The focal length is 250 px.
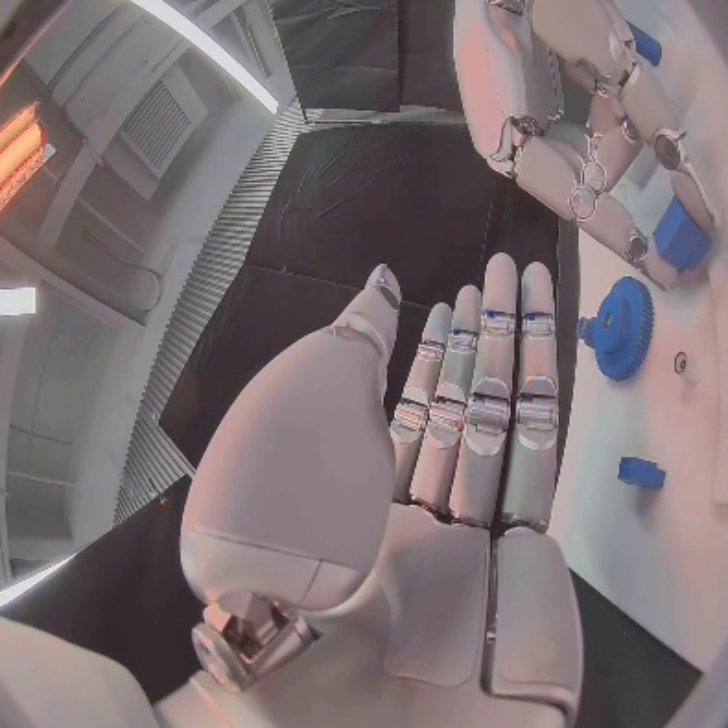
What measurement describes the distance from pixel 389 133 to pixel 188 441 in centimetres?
140.9

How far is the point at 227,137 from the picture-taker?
1.336m

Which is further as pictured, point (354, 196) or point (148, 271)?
point (148, 271)

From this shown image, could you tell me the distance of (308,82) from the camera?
97.5cm

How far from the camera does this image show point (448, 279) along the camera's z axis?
0.723 m

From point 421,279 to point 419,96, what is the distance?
2.802 feet

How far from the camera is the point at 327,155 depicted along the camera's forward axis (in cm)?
105.2

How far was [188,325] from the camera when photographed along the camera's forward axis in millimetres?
1095

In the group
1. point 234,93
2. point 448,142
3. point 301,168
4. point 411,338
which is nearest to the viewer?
point 411,338

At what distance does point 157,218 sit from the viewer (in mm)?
1223

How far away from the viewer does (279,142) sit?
49.44 inches

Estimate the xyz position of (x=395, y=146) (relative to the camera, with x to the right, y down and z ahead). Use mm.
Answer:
(141, -768, 943)

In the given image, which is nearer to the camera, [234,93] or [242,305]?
[242,305]

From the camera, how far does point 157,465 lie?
95.4cm

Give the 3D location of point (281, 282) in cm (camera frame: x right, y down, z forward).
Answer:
(-32.3, -25.3, 92.4)

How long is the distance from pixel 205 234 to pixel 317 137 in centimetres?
82.7

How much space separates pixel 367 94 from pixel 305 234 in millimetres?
700

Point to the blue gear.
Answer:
[620, 327]
